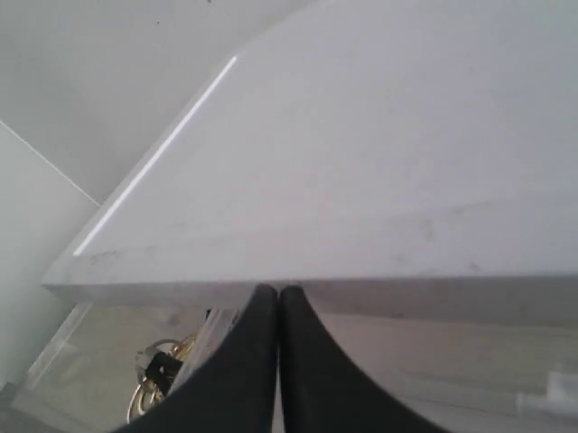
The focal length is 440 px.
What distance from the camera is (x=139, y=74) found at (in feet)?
1.643

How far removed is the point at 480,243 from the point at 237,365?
0.059 m

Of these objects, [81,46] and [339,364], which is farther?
[81,46]

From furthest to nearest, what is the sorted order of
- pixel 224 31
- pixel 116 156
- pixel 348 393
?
pixel 116 156 → pixel 224 31 → pixel 348 393

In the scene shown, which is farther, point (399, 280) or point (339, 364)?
point (399, 280)

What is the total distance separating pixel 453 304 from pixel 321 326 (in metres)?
0.033

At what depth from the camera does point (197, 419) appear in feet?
0.199

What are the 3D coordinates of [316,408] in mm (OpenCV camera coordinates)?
(4, 31, 65)

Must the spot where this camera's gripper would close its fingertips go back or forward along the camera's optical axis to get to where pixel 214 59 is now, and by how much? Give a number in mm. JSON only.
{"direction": "forward", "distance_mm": 323}

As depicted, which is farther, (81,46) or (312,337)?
(81,46)

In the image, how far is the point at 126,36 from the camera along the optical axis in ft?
1.507

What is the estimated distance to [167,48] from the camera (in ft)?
1.483

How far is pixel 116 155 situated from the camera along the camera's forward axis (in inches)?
26.18

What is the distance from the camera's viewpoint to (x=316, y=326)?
0.094m

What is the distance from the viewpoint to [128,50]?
475 mm

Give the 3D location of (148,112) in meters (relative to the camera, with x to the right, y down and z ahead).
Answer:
(-0.172, -0.106, 0.554)

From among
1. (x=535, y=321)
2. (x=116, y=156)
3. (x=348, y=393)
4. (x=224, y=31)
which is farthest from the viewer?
(x=116, y=156)

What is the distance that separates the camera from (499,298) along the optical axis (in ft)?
0.316

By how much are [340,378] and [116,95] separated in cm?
54.4

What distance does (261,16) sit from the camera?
1.277 ft

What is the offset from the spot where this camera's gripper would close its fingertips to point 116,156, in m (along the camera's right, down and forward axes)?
(-0.256, -0.093, 0.548)

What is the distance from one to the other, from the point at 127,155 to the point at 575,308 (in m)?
0.640

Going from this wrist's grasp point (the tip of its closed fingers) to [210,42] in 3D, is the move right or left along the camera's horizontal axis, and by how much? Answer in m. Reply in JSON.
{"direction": "left", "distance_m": 0.073}

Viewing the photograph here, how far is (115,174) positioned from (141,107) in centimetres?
20.0

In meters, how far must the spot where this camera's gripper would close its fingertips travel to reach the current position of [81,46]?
0.488

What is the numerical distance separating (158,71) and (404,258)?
439mm

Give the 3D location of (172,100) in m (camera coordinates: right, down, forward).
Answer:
(-0.134, -0.112, 0.517)
